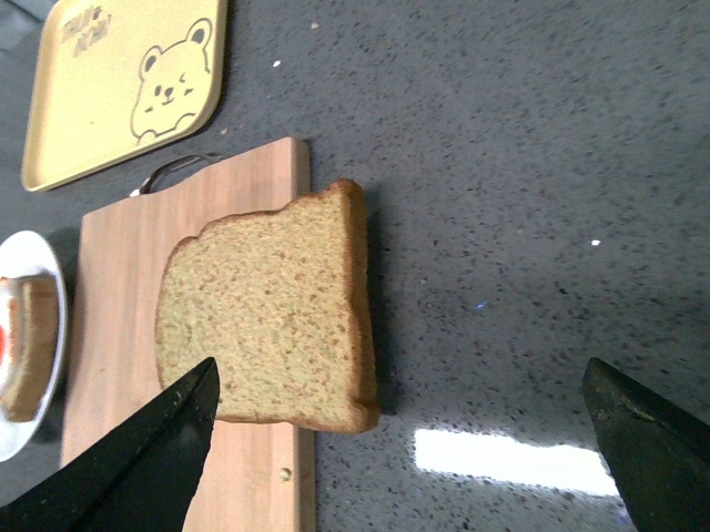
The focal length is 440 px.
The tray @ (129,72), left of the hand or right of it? Left
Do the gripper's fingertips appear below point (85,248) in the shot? Yes
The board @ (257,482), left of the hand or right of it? Left
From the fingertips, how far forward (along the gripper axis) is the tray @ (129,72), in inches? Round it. Approx. 14 in
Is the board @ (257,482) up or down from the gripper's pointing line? Down
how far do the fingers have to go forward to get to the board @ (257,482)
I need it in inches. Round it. Approx. 3 in
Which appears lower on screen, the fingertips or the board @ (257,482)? The board @ (257,482)
